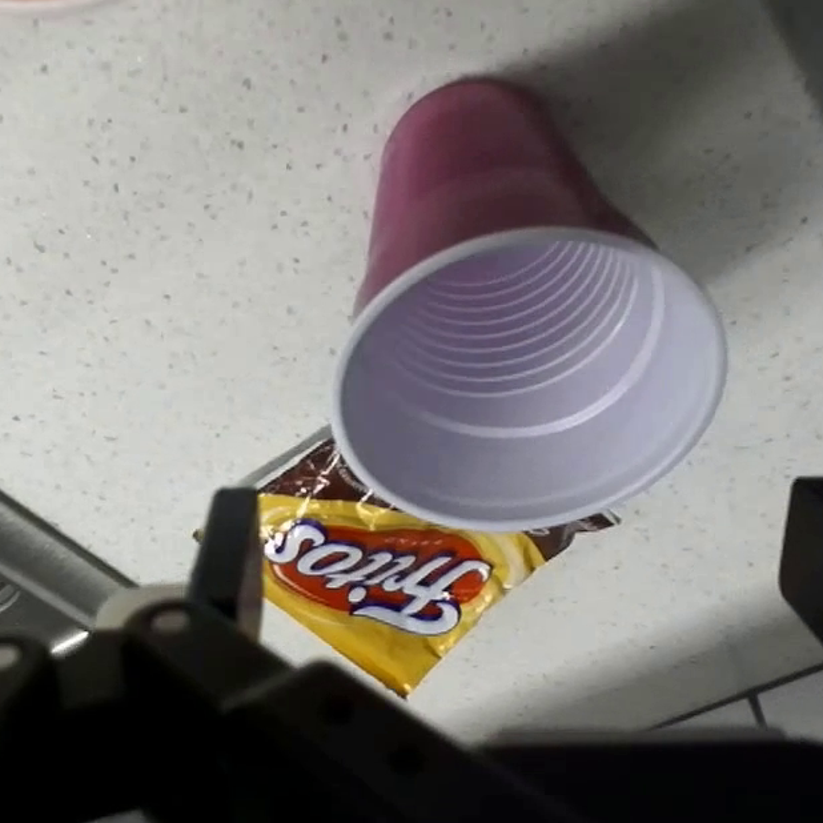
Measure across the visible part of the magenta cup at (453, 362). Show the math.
Real size ≈ 8.0 cm
Endpoints: (346, 456), (622, 217)
Apparent size = √((622 − 346)² + (456 − 217)²) = 365 px
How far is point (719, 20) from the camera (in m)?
0.286
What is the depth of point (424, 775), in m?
0.085
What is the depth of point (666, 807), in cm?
8.9
